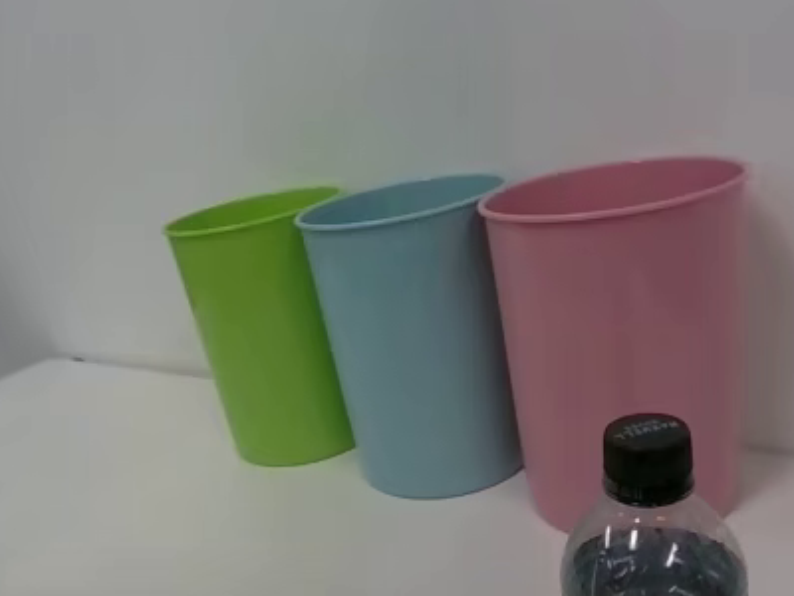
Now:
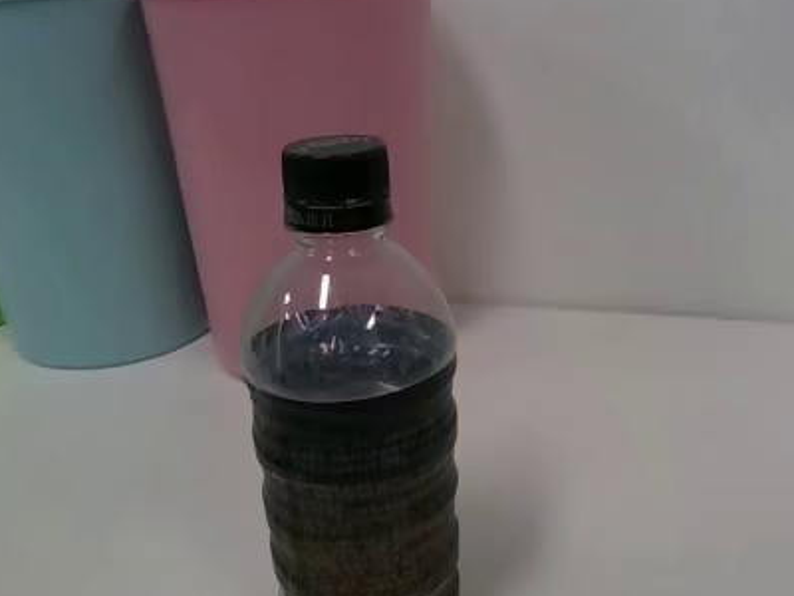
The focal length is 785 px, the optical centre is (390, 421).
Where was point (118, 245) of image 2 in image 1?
[452, 401]
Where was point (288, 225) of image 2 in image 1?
[605, 490]
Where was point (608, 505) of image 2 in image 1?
out of view
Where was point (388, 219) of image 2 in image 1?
[690, 488]
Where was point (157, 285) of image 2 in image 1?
[482, 432]
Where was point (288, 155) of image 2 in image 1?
[609, 440]
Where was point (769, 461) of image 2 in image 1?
out of view
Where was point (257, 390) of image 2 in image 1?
out of view
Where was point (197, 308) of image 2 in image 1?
[513, 449]
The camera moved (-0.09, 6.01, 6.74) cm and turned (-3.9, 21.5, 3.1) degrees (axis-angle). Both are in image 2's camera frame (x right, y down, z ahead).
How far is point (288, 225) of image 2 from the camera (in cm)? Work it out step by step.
Match in image 1: (605, 490)
Lens distortion: small
Corrected for the turn = (605, 490) rotated by (3.9, -21.5, -3.1) degrees = (307, 431)
Shift in y = 431 - 225 = 206 px
Pixels from centre = 431 - 421 = 10 px
Depth = (focal length * move down - pixels from centre * move ahead) / shift = (785 * 6.01 - 10 * 6.74) / 206 = (4717.85 - 67.4) / 206 = 4650.45 / 206 = 22.6 cm
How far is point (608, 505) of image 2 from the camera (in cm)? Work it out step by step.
Match in image 1: out of view, so can't triangulate
Depth ≈ 36.3 cm
